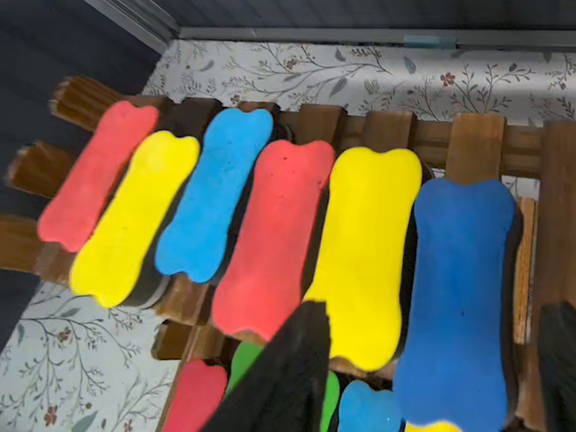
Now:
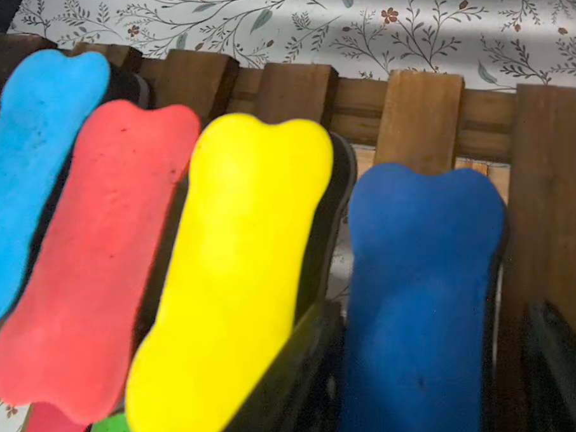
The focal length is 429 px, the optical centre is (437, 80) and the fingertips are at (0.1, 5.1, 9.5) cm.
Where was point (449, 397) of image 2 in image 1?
[480, 322]
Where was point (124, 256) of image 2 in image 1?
[291, 238]
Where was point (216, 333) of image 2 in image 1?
[353, 285]
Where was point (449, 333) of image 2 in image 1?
[480, 283]
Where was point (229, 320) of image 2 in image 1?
[360, 277]
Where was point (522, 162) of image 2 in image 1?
[548, 175]
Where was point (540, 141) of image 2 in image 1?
[561, 160]
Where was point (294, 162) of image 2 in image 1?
[396, 177]
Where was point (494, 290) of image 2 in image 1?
[514, 256]
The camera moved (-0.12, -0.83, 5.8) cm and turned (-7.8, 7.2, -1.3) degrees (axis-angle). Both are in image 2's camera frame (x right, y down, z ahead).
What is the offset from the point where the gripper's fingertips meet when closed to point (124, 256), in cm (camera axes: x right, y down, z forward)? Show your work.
Same point in image 1: (291, 238)
Lens distortion: small
Without the rotation = (291, 238) rotated by (7.8, -7.2, 1.3) degrees = (232, 177)
Shift in x = 232 - 124 = 108 px
Pixels from centre = 232 - 437 = -205 px
Depth = (focal length * move right - pixels from centre * move ahead) / shift = (429 * (-0.12) - (-205) * 5.8) / 108 = (-51.48 - (-1189)) / 108 = 1137.52 / 108 = 10.5 cm
Right of the camera ~ -7.6 cm
Down from the camera ~ 4.1 cm
Offset = (right, down, depth) - fingertips = (-7.6, 4.1, 10.5) - (0.1, 5.1, 9.5) = (-7.7, -1.0, 1.0) cm
Between the fingers? no
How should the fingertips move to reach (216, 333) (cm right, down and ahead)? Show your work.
Same point in image 1: (353, 285)
Lens distortion: small
Without the rotation = (353, 285) rotated by (7.8, -7.2, 1.3) degrees = (297, 220)
Shift in y = 220 - 333 = -113 px
Pixels from centre = 220 - 80 = 140 px
Depth = (focal length * move down - pixels from centre * move ahead) / shift = (429 * (-0.83) - 140 * 5.8) / (-113) = (-356.07 - 812) / (-113) = -1168.07 / (-113) = 10.3 cm
Right of the camera ~ -5.3 cm
Down from the camera ~ 5.6 cm
Offset = (right, down, depth) - fingertips = (-5.3, 5.6, 10.3) - (0.1, 5.1, 9.5) = (-5.4, 0.5, 0.8) cm
Between the fingers? no
